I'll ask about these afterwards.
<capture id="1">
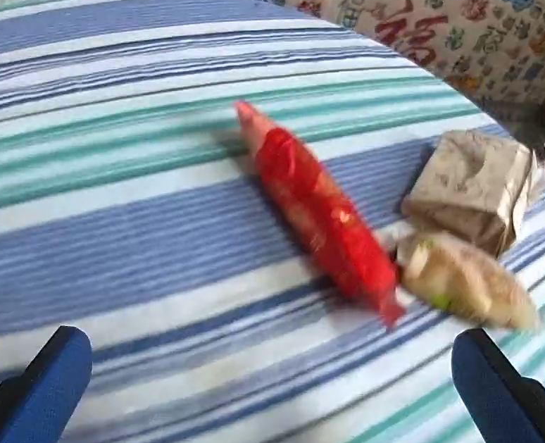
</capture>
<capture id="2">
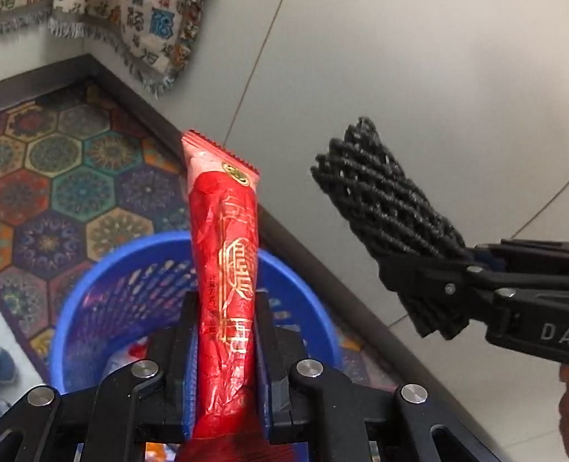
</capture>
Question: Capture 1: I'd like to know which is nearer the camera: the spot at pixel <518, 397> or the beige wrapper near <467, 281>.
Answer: spot at pixel <518, 397>

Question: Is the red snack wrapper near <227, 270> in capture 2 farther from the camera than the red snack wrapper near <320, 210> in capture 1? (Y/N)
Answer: N

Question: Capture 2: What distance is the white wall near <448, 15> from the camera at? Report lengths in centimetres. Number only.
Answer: 28.5

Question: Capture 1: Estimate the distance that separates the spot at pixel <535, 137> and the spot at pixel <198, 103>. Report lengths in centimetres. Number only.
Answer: 79.6

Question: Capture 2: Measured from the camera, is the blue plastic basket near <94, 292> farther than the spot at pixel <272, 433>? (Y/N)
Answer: Y

